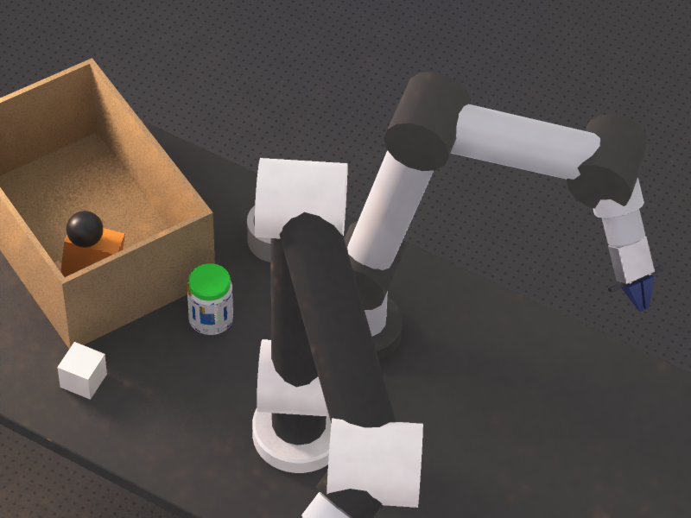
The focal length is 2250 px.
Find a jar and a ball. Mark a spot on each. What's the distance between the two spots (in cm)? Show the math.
Jar: at (210, 299), depth ≈ 342.3 cm
Ball: at (85, 229), depth ≈ 342.2 cm
Difference in the image plane ≈ 21.8 cm
Depth difference = 342.3 - 342.2 = 0.1 cm
Total distance = sqrt(difference in the image plane^2 + depth difference^2) = sqrt(21.8^2 + 0.1^2) = 21.8 cm
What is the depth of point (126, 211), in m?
3.65
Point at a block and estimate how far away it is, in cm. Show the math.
Position in the image: (82, 370)
Opposite edges: (73, 392), (90, 349)
Size in pixels = sqrt((90 - 73)^2 + (392 - 349)^2) = 46 px
Real size ≈ 7.2 cm
Distance = focal length * real size / size in pixels = 2250 * 7.2 / 46 = 352.2 cm
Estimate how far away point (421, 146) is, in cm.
304.5
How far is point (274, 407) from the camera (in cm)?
323.9
